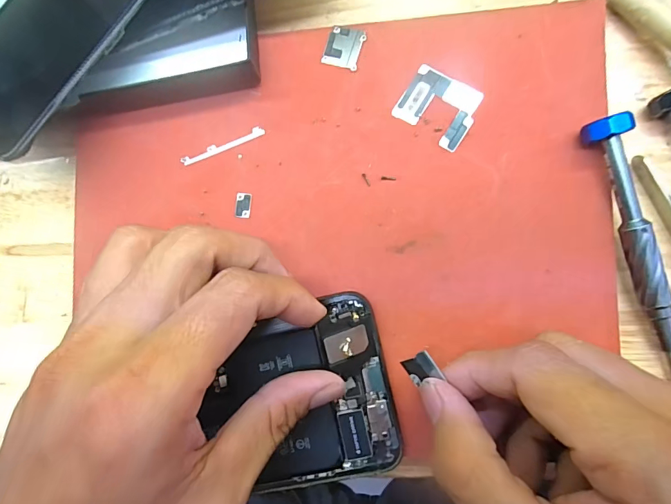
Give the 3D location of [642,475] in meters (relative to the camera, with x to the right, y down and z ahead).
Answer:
(0.070, 0.051, 0.089)

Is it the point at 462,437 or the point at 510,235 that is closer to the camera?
the point at 462,437

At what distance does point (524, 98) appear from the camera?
0.557 ft

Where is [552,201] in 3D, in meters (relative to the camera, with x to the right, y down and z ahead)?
(0.093, -0.022, 0.167)

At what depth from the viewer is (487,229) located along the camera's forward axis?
6.68 inches

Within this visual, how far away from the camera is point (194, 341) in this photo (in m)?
0.107

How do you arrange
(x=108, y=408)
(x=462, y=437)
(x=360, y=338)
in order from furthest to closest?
1. (x=360, y=338)
2. (x=462, y=437)
3. (x=108, y=408)

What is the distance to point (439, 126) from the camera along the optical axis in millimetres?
175

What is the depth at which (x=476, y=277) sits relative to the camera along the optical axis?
0.170m

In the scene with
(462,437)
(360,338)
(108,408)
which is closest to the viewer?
(108,408)

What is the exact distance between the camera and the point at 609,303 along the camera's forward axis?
164 millimetres

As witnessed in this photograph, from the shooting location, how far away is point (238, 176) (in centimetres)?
18.6

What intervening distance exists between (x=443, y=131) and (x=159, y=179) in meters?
0.136

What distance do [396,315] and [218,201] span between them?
0.099 metres

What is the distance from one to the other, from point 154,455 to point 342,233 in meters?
0.112

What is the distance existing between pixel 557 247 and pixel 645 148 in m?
0.059

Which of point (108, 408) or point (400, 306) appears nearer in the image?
point (108, 408)

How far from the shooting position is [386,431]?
16.7cm

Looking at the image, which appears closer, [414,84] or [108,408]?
[108,408]

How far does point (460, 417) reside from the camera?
0.132 metres

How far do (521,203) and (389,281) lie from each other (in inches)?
2.62

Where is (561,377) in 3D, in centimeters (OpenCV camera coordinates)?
(6.4, 3.6, 11.1)
